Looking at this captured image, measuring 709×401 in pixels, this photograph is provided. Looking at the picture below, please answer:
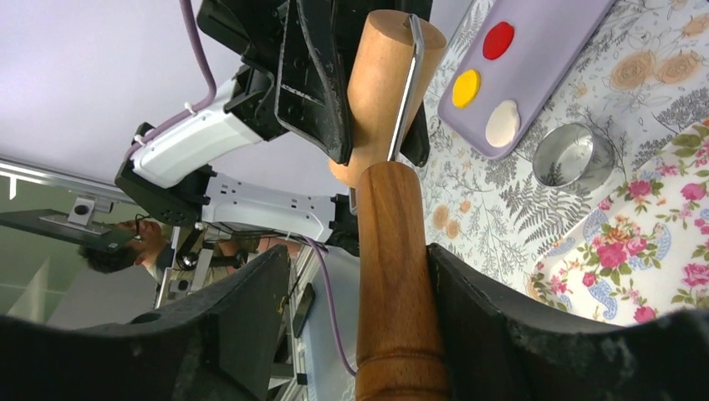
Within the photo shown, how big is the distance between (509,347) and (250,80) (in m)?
0.35

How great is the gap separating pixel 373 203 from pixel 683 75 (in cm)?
35.6

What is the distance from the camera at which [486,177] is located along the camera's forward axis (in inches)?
20.09

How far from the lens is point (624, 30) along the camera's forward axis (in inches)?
14.94

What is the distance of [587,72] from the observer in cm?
40.7

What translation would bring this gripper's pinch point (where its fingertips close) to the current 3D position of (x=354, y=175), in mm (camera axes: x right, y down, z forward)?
(-1, -34, 47)

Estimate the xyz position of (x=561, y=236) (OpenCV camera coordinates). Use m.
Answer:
(0.216, 0.034, 0.382)

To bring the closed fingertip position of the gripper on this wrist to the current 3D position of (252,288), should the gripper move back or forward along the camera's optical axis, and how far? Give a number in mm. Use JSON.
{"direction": "back", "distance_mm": 53}

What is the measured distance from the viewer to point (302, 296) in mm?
1044

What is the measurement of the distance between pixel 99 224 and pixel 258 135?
0.72 m

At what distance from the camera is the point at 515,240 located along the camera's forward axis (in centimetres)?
43.5

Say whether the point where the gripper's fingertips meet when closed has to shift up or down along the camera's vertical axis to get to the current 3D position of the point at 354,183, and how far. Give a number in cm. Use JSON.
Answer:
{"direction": "up", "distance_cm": 3.0}

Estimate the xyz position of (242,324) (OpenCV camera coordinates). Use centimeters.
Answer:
(-2.8, 2.9, 8.8)

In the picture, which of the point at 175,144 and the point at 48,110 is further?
the point at 48,110

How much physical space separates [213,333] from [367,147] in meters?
0.13

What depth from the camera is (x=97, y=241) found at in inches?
30.80

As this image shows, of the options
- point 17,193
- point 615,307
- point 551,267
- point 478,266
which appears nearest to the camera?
point 615,307

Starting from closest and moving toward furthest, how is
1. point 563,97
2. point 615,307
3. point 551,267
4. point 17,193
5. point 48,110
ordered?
point 615,307, point 551,267, point 563,97, point 48,110, point 17,193

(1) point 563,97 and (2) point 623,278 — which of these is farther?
(1) point 563,97

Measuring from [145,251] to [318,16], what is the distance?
0.94 metres

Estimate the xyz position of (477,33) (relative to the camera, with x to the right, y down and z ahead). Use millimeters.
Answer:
(204, -291, 610)

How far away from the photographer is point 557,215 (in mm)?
393

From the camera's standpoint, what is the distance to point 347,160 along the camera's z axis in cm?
18.6

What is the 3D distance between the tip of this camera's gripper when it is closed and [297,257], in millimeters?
1103

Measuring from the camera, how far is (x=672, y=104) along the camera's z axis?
32.1 centimetres

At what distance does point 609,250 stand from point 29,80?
956 millimetres

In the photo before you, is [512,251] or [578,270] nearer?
[578,270]
